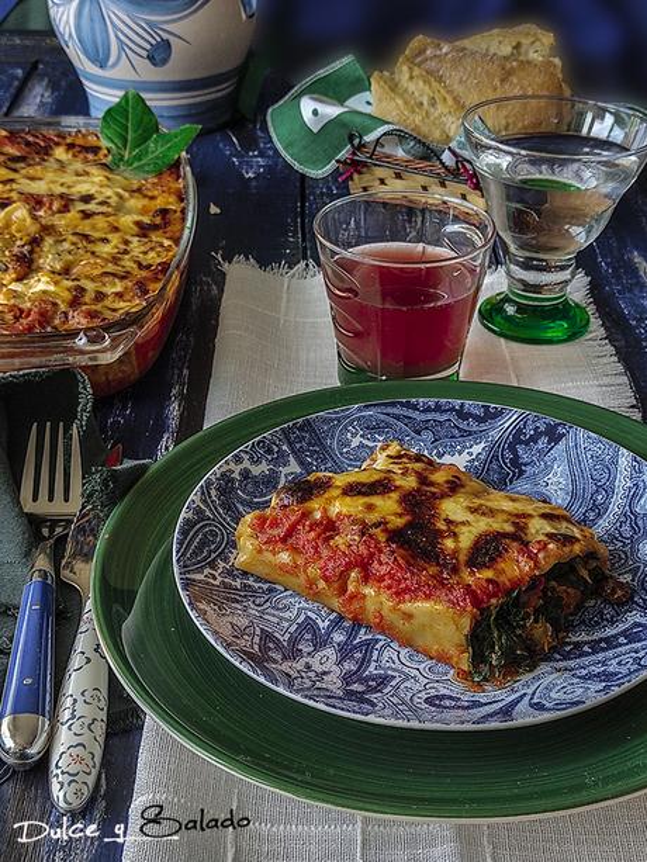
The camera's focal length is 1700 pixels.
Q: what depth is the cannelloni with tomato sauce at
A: The cannelloni with tomato sauce is at a depth of 64.2cm.
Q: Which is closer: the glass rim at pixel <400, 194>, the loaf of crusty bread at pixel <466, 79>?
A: Comparing how far the glass rim at pixel <400, 194> and the loaf of crusty bread at pixel <466, 79> are from the camera, the nearer is the glass rim.
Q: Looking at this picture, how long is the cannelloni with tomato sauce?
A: Tip to tip, the cannelloni with tomato sauce measures about 15.0cm.
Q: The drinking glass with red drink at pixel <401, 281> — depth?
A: The camera sees the drinking glass with red drink at pixel <401, 281> at a depth of 83.4cm.
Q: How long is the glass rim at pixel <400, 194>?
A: The object referred to as the glass rim at pixel <400, 194> is roughly 9.2cm long.
